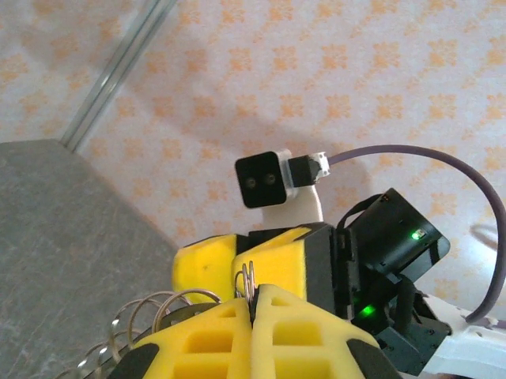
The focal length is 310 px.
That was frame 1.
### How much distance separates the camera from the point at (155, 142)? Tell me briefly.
713 mm.

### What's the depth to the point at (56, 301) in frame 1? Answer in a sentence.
I'd say 433 mm.

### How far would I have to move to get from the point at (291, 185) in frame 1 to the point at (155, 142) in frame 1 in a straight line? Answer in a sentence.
They're about 549 mm apart.

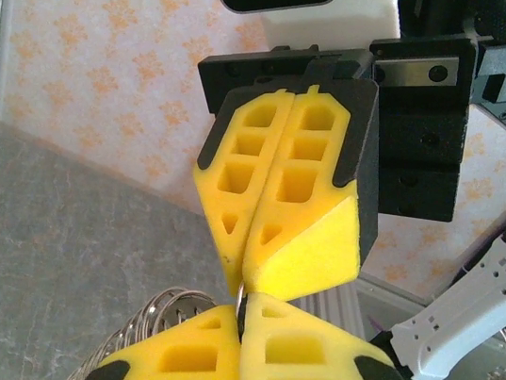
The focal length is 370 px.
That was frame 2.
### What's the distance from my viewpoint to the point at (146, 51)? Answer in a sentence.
It's 616 mm away.

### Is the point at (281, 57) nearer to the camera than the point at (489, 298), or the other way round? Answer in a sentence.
It's the point at (281, 57).

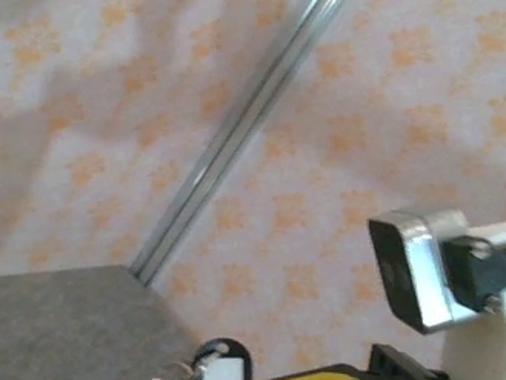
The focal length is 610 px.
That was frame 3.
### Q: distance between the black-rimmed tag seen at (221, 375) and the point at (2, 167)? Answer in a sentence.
They're about 466 mm apart.

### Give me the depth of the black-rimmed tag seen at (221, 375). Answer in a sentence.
I'd estimate 210 mm.

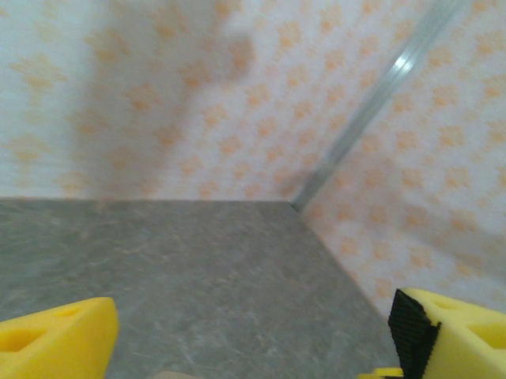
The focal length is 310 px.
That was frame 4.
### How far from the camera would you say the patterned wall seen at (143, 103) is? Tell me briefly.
518 mm from the camera.

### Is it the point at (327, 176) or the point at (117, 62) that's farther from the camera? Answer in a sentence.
It would be the point at (327, 176).

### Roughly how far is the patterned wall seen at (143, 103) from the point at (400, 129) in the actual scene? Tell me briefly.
603 mm or so.

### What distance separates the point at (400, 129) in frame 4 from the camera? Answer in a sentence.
That's 765 mm.

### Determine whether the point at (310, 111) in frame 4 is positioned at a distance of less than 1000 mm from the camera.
Yes

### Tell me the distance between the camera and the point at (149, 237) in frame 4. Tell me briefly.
About 584 mm.

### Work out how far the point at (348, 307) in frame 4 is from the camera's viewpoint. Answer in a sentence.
The camera is 708 mm from the point at (348, 307) in frame 4.

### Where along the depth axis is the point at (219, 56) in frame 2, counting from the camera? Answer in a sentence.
It's about 156 mm away.

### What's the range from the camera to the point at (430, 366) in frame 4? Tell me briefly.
Roughly 76 mm.

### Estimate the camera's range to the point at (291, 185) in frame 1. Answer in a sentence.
It's roughly 235 mm from the lens.

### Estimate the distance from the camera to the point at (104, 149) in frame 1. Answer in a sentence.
It's 746 mm away.

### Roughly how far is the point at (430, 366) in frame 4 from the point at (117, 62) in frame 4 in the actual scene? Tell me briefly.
About 504 mm.

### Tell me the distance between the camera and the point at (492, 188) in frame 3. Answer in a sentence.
I'd say 690 mm.

